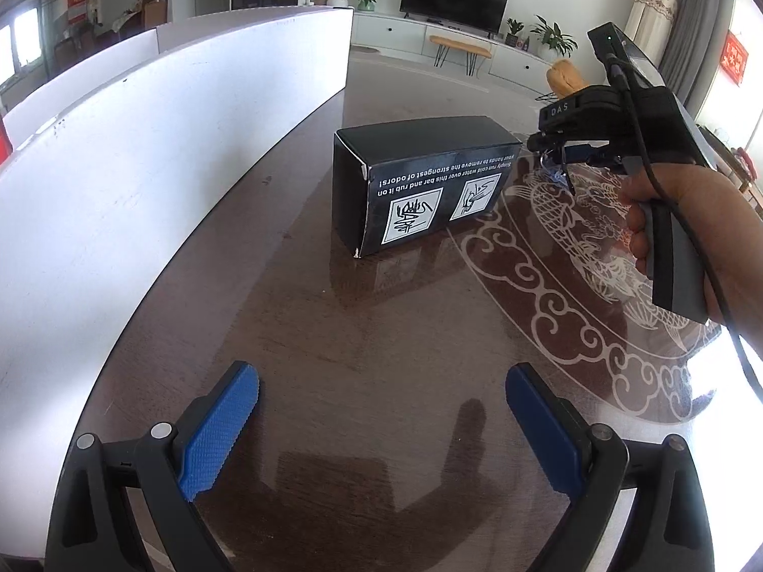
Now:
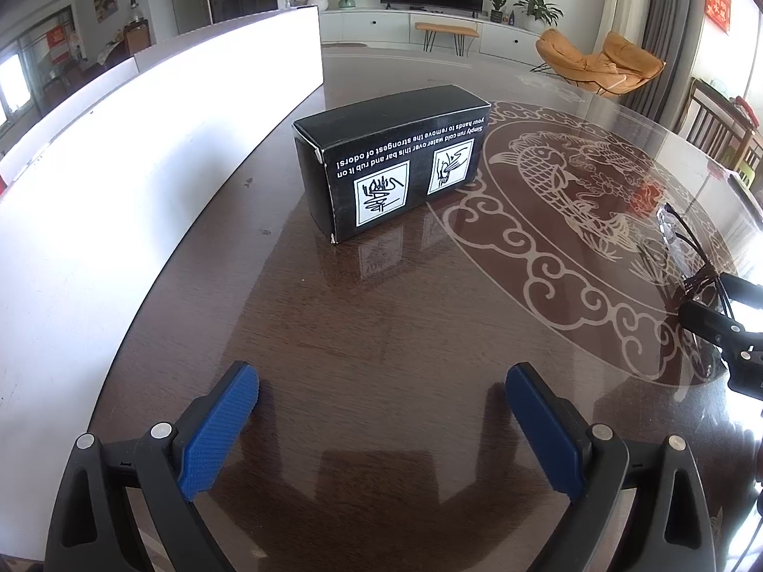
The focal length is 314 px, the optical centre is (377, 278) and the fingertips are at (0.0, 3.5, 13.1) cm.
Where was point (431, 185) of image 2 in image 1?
[454, 212]
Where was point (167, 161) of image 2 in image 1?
[191, 147]
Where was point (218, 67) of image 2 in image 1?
[252, 56]
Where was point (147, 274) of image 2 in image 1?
[155, 265]
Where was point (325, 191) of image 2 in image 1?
[360, 206]
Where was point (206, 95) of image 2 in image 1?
[237, 84]
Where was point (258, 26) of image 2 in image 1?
[295, 19]
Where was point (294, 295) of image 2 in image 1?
[307, 303]
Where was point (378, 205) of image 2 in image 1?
[405, 226]
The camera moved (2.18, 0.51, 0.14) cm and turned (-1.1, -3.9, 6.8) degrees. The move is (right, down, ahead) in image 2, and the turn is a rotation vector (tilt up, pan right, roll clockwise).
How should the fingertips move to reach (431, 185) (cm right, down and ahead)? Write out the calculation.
Match in image 1: (454, 212)
Lens distortion: small
With the camera's turn undone = (454, 212) rotated by (1.1, 3.9, -6.8) degrees = (468, 194)
Shift in x = 468 - 431 = 37 px
Pixels from centre = 468 - 377 = 91 px
Depth = (focal length × move right - pixels from centre × move ahead) / shift = (314 × 2.18 - 91 × 0.14) / 37 = (684.52 - 12.74) / 37 = 671.78 / 37 = 18.2 cm
Right of the camera ≈ 3.2 cm
Down from the camera ≈ -5.6 cm
Offset = (right, down, depth) - fingertips = (3.2, -5.6, 18.2) - (0.0, 3.5, 13.1) = (3.2, -9.1, 5.1) cm
Would the fingertips close on that exact spot? no
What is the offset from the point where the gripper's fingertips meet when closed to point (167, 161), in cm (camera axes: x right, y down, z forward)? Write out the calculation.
Match in image 1: (191, 147)
Lens distortion: too large to triangulate
Estimated depth ≈ 13.7 cm
Right of the camera ≈ -11.8 cm
Down from the camera ≈ -6.5 cm
Offset = (right, down, depth) - fingertips = (-11.8, -6.5, 13.7) - (0.0, 3.5, 13.1) = (-11.8, -10.0, 0.6) cm
Would the fingertips close on that exact spot? no
